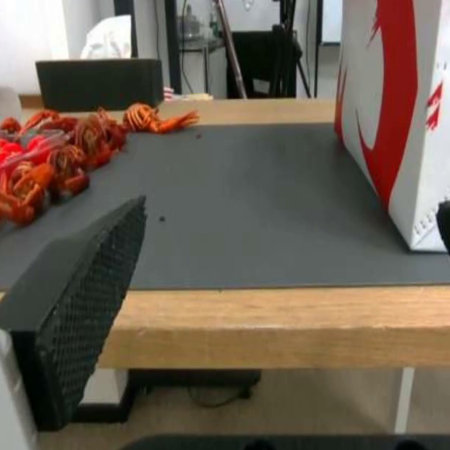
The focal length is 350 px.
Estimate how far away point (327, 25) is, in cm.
253.5
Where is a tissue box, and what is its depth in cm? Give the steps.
Pixel: (76, 85)
Edge pixels: (40, 86), (162, 83)
Apparent size = √((162 - 40)² + (86 - 83)²) = 122 px
Physical size ≈ 24.6 cm
Depth = focal length × physical size / apparent size = 350 × 24.6 / 122 = 70.6 cm
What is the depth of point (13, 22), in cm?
76.3
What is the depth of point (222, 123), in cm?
62.4
